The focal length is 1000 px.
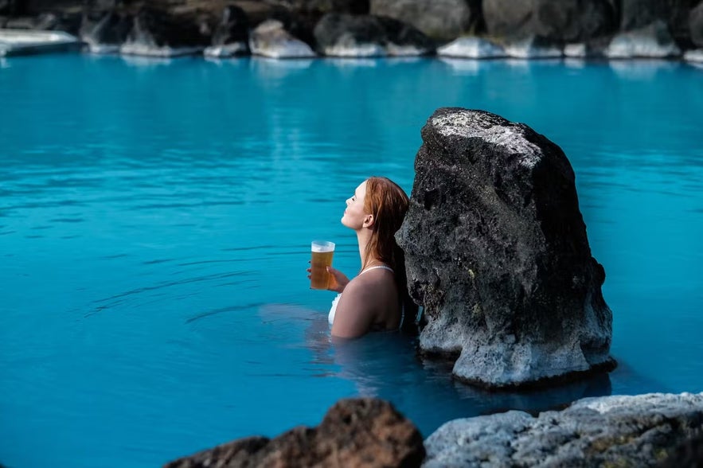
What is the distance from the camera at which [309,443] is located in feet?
9.25

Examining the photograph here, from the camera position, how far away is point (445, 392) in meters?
4.46

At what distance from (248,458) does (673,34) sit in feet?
77.4

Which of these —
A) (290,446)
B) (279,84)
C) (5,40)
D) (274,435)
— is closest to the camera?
(290,446)

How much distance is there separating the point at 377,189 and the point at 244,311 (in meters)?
1.36

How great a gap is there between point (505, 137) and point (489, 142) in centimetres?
7

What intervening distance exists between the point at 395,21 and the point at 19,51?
917cm

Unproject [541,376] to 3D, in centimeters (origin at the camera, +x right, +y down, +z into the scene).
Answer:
(83, 62, 435)

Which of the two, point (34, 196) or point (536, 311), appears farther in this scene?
point (34, 196)

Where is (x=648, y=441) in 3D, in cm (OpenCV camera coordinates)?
(97, 68, 327)

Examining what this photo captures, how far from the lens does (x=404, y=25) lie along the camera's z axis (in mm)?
25406

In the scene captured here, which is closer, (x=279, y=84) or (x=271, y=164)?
(x=271, y=164)

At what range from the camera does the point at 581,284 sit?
428cm

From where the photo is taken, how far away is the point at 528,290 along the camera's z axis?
4.18m

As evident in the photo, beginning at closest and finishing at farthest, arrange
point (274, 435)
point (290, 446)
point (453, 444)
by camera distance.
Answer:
point (290, 446)
point (453, 444)
point (274, 435)

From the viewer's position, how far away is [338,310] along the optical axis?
4910 mm

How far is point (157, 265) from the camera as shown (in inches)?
268

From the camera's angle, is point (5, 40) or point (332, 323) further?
point (5, 40)

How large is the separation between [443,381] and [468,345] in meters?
0.22

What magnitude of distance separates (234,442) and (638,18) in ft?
77.5

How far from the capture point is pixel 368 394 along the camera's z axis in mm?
4527

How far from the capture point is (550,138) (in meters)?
12.6

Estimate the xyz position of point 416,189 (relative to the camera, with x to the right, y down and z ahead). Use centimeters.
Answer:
(30, -21, 459)
